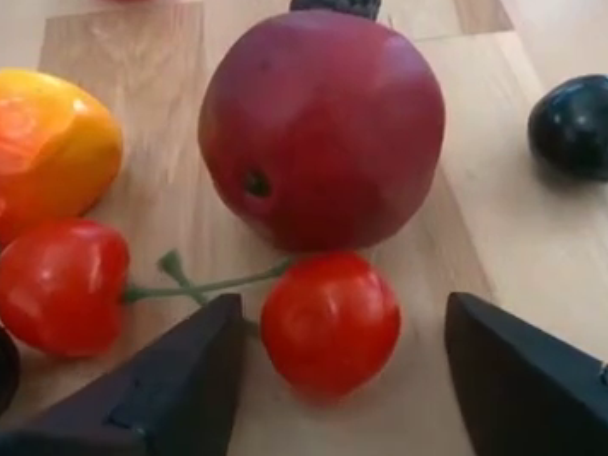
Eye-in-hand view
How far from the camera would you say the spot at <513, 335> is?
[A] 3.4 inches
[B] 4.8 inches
[A]
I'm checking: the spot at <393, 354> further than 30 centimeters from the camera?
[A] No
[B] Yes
[A]
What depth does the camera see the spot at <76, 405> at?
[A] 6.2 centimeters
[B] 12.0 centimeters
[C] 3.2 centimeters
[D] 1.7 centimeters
[A]
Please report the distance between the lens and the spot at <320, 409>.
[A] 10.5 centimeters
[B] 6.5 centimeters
[A]
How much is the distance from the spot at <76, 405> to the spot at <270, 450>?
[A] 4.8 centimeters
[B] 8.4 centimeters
[A]
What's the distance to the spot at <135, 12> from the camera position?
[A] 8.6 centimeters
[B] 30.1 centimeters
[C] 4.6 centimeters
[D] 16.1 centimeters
[D]
